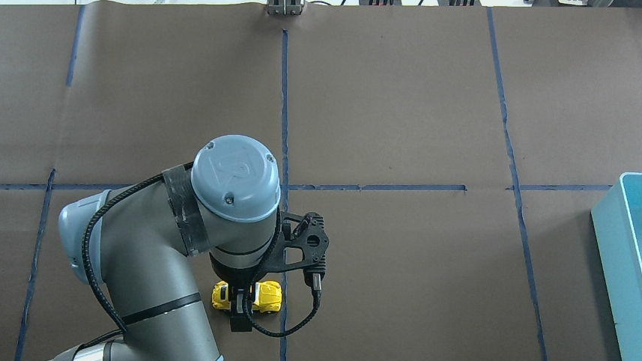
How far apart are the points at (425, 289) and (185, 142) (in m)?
0.48
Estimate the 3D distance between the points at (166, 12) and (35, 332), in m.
0.66
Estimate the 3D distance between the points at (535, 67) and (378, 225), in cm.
45.0
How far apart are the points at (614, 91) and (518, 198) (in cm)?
30.8
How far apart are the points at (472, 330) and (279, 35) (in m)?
0.66
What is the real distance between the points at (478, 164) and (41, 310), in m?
0.77
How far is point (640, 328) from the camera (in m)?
0.75
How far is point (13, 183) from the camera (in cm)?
89.7
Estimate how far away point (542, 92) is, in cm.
97.7
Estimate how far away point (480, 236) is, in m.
0.87
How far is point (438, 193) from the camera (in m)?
0.90
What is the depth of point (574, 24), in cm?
102.9
